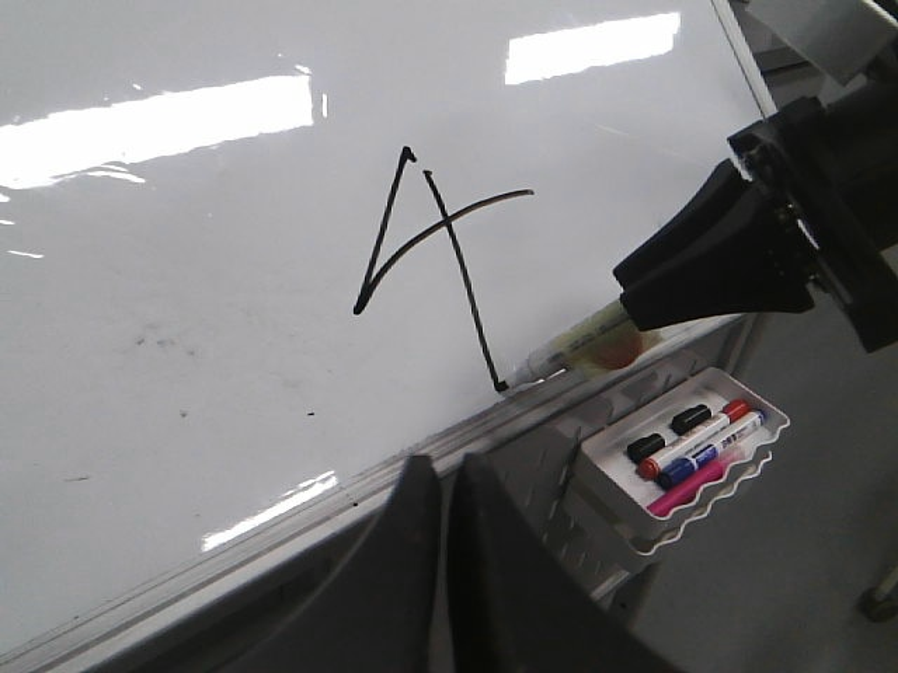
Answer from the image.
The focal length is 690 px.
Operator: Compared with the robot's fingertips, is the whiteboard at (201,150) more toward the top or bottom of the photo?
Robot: Top
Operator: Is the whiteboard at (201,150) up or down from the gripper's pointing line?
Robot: Up
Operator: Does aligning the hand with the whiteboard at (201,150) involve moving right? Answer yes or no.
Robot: No
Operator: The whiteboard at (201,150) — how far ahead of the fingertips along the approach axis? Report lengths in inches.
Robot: 8.7 in
